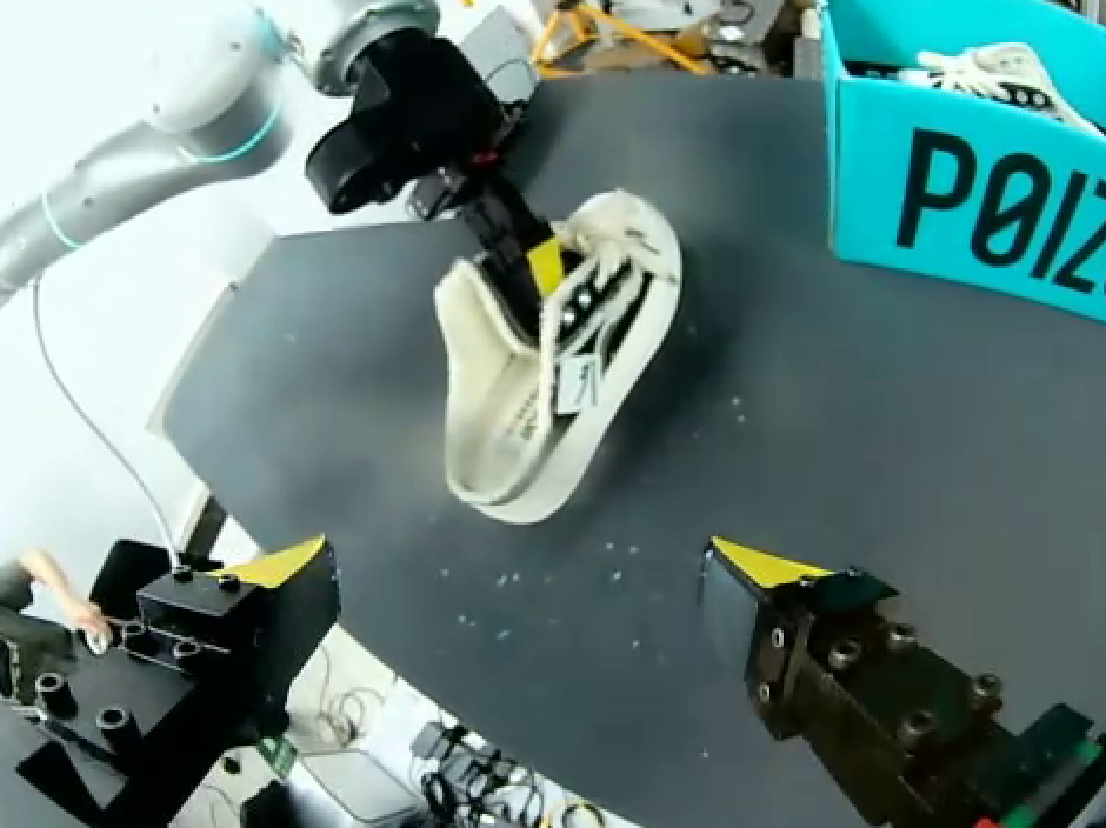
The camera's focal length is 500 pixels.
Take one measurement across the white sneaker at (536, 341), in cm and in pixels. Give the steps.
Actual size ≈ 14.1 cm
Edges: (438, 283), (627, 394)
Apparent size = √((627 - 438)² + (394 - 283)²) = 219 px
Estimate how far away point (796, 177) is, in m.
0.368
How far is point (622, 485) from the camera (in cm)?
30.6
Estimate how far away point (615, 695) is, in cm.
24.1
